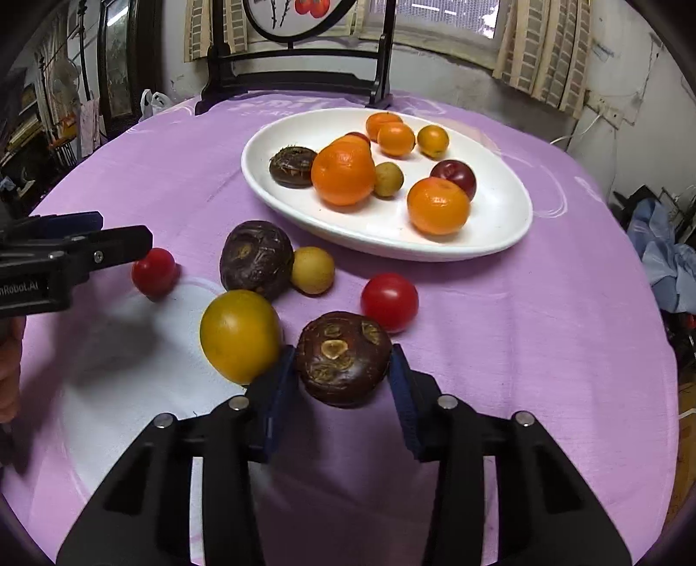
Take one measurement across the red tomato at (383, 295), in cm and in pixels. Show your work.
Real size ≈ 2.8 cm
Edge pixels: (367, 283), (413, 318)
Size in pixels = √((413 − 367)² + (318 − 283)²) = 58 px
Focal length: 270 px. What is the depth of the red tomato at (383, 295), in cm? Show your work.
Distance from the camera = focal length × real size ÷ size in pixels = 270 × 2.8 ÷ 58 = 13.0 cm
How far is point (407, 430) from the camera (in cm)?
7.8
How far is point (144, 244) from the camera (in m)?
0.111
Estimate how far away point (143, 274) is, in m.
0.125
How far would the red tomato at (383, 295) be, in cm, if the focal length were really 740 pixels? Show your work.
Distance from the camera = focal length × real size ÷ size in pixels = 740 × 2.8 ÷ 58 = 35.7 cm
